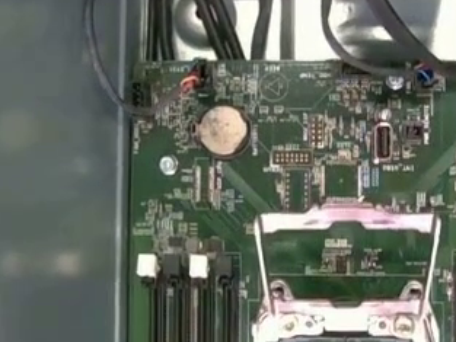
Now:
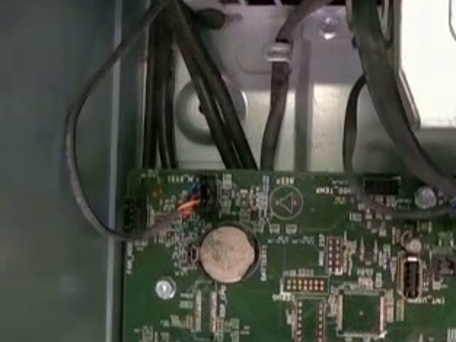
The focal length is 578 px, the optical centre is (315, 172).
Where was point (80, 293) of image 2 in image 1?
[96, 155]
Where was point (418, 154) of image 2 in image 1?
[382, 0]
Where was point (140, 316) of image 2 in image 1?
[146, 191]
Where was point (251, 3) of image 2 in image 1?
out of view
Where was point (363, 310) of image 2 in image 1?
[343, 178]
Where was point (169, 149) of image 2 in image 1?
[169, 48]
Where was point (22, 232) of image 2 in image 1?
[52, 77]
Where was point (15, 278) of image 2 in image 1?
[46, 113]
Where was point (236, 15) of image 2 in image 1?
out of view
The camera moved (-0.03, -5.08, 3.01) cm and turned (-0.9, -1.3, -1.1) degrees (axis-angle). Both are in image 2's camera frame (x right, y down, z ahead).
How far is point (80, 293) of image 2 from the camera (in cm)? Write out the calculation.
Same point in image 1: (96, 155)
Lens distortion: small
With the camera's turn undone = (96, 155) rotated by (0.9, 1.3, 1.1) degrees = (111, 142)
Shift in y = 142 - 293 = -151 px
Pixels from centre = 142 - 172 = -30 px
Depth = (focal length * move down - pixels from centre * move ahead) / shift = (578 * (-5.08) - (-30) * 3.01) / (-151) = (-2936.24 - (-90.3)) / (-151) = -2845.94 / (-151) = 18.8 cm
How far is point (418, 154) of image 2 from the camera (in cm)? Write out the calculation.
Same point in image 1: (382, 0)
Lens distortion: small
With the camera's turn undone = (382, 0) rotated by (0.9, 1.3, 1.1) degrees = (399, -9)
Shift in y = -9 - 154 = -163 px
Pixels from centre = -9 - 172 = -181 px
Depth = (focal length * move down - pixels from centre * move ahead) / shift = (578 * (-5.08) - (-181) * 3.01) / (-163) = (-2936.24 - (-544.81)) / (-163) = -2391.43 / (-163) = 14.7 cm
